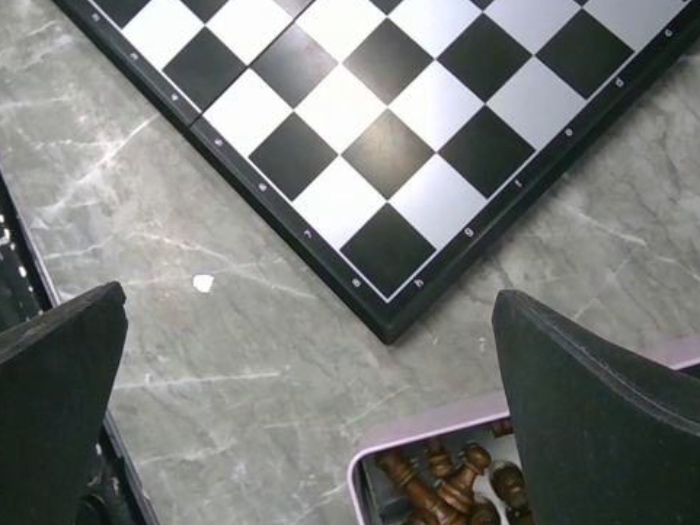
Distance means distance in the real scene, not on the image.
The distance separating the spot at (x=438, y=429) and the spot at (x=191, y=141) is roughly 0.175m.
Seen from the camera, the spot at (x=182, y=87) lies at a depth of 0.305m.
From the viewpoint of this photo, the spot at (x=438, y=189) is 0.287m away.
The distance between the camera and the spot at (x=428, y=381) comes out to 0.298m.
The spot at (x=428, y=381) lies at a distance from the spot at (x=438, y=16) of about 0.171m.
